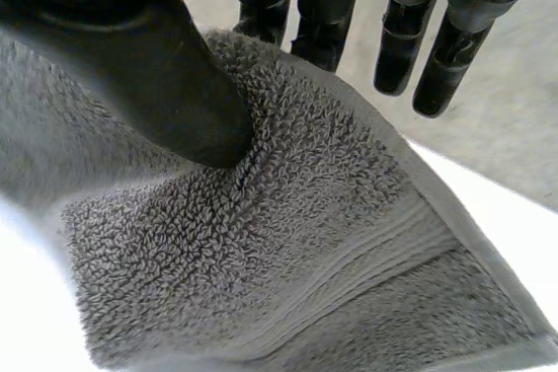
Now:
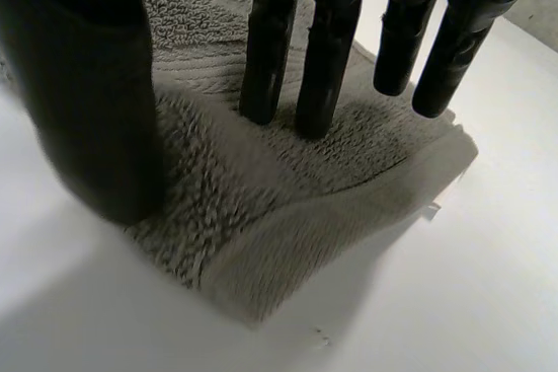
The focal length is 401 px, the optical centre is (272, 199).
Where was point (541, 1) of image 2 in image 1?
[553, 182]
